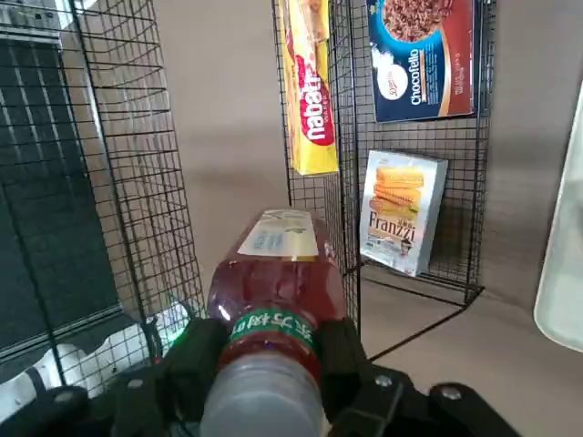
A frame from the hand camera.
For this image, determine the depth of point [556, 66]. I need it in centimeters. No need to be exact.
approximately 36 cm
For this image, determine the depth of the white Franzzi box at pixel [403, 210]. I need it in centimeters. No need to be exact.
approximately 47 cm
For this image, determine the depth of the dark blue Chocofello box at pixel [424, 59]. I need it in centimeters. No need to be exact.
approximately 39 cm
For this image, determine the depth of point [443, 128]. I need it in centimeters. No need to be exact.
approximately 45 cm
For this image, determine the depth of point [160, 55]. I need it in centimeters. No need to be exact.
approximately 88 cm
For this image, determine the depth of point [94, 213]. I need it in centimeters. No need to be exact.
approximately 157 cm
